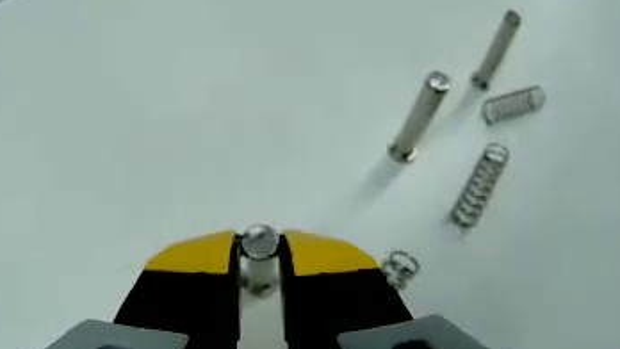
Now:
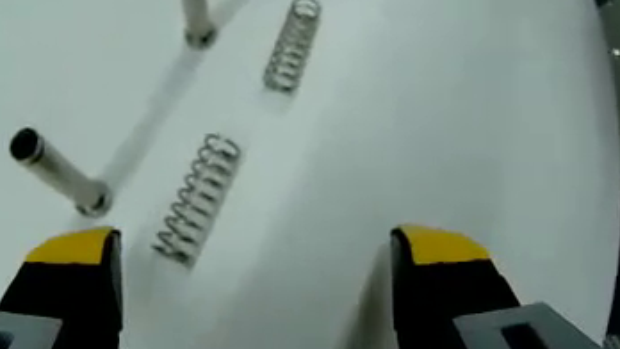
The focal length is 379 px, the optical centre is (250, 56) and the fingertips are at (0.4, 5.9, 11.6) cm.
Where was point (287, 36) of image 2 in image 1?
[477, 177]
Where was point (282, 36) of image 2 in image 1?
[473, 176]
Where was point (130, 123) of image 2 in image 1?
[319, 214]
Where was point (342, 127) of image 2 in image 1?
[497, 271]
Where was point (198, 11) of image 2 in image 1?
[417, 132]
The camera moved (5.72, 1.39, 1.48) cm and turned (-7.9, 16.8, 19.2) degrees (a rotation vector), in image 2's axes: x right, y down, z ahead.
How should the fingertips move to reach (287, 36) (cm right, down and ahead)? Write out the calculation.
Match in image 1: (477, 177)
Lens distortion: too large to triangulate
Depth ≈ 18.2 cm
Right of the camera = (x − centre x) × depth / focal length = (287 − 250) × 18.2 / 379 = 1.8 cm
Down from the camera = (y − centre y) × depth / focal length = (36 − 56) × 18.2 / 379 = -1.0 cm
Offset = (right, down, depth) − fingertips = (1.8, -1.0, 18.2) − (0.4, 5.9, 11.6) = (1.4, -6.9, 6.6) cm
Between the fingers? no
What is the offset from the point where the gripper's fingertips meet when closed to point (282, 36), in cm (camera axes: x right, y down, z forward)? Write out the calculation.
Match in image 1: (473, 176)
Lens distortion: too large to triangulate
Depth ≈ 18.0 cm
Right of the camera = (x − centre x) × depth / focal length = (282 − 250) × 18.0 / 379 = 1.5 cm
Down from the camera = (y − centre y) × depth / focal length = (36 − 56) × 18.0 / 379 = -0.9 cm
Offset = (right, down, depth) − fingertips = (1.5, -0.9, 18.0) − (0.4, 5.9, 11.6) = (1.1, -6.8, 6.4) cm
Between the fingers? no
